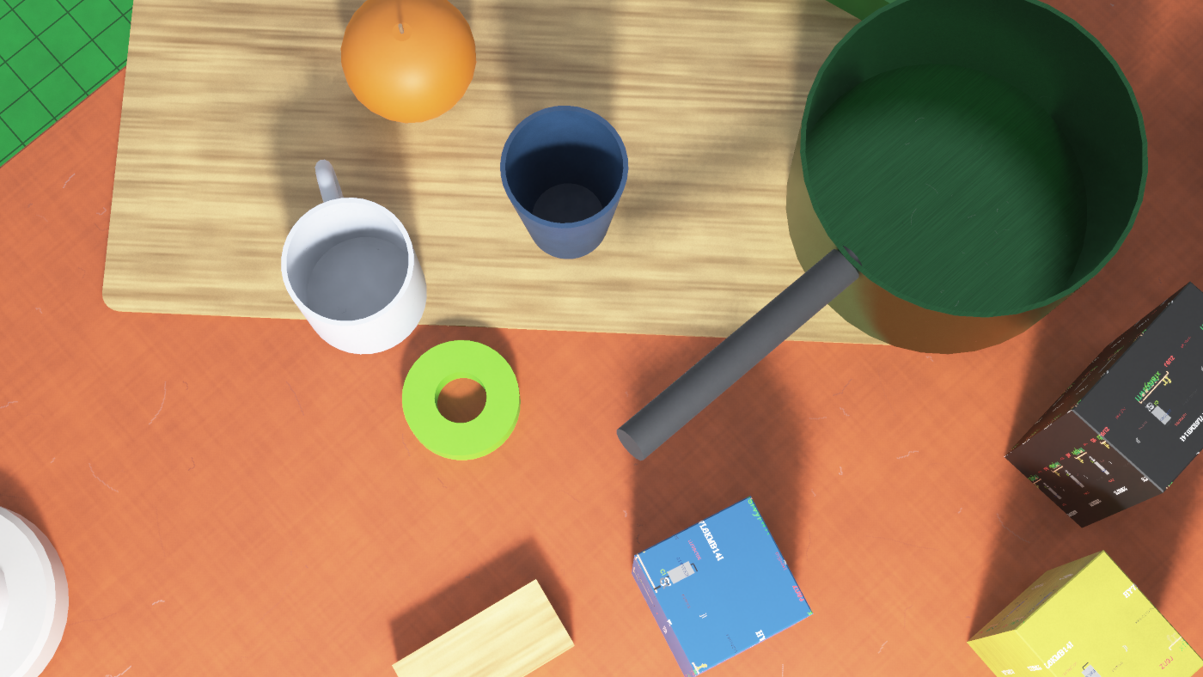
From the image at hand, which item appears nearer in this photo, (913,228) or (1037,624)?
(1037,624)

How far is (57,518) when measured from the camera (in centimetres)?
111.4

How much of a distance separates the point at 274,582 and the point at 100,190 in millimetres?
277

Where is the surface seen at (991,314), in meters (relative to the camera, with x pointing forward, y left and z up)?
(1.020, -0.219, 0.013)

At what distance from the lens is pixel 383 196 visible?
3.791 ft

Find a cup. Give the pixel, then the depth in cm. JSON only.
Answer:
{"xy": [564, 178], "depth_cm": 114.5}

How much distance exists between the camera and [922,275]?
1.139 meters

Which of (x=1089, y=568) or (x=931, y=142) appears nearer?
(x=1089, y=568)

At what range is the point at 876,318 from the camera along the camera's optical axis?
108.8 cm

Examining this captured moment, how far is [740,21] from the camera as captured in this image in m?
1.180

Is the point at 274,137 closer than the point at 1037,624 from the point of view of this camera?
No

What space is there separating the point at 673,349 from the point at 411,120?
8.55 inches

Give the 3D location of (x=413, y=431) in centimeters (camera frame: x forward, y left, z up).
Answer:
(110.6, 11.5, -5.7)

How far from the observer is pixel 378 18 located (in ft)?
3.613

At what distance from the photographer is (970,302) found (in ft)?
3.725

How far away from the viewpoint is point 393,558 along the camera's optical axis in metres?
1.108

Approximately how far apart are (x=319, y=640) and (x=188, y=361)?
0.194 meters

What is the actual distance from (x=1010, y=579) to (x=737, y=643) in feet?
0.709
